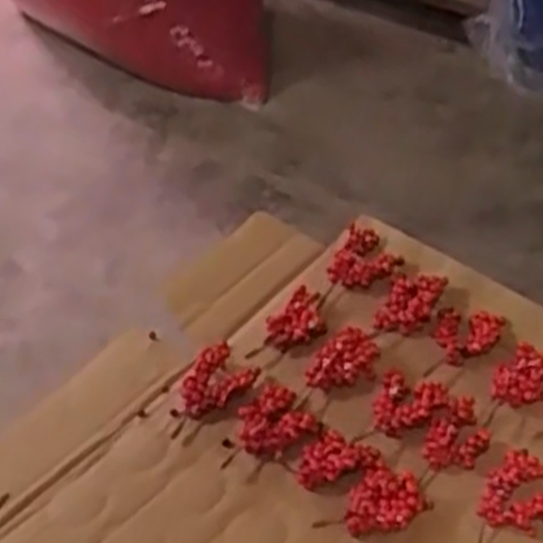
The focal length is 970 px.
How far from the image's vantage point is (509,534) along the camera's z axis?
685 millimetres

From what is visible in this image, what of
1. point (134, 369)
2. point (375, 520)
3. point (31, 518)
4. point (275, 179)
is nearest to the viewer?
point (375, 520)

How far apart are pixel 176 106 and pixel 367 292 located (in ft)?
4.266

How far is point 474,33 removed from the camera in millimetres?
2022

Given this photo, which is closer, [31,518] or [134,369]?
[31,518]

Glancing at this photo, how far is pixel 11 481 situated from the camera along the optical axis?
79.5cm

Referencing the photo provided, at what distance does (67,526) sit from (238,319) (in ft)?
0.805

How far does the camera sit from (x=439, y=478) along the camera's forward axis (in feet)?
2.398

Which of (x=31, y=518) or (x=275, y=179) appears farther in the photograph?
(x=275, y=179)

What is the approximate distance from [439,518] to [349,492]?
0.229ft

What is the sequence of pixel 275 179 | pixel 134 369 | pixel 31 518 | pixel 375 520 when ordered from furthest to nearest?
1. pixel 275 179
2. pixel 134 369
3. pixel 31 518
4. pixel 375 520

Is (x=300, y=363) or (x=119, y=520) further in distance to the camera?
(x=300, y=363)

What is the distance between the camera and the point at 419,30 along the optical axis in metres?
2.280

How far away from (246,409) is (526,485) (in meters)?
0.231

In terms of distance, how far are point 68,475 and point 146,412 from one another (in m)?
0.081

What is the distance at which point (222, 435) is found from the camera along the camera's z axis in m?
0.777

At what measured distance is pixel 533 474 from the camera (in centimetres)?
71.1

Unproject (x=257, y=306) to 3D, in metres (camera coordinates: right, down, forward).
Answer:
(-0.013, 0.032, 0.889)

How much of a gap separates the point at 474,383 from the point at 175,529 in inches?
10.49

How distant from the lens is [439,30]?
2.213 m

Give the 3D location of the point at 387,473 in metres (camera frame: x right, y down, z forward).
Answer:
(0.087, 0.152, 0.718)

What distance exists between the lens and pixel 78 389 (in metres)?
0.868

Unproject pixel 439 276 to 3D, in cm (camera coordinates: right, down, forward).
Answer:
(14.6, 0.4, 84.0)
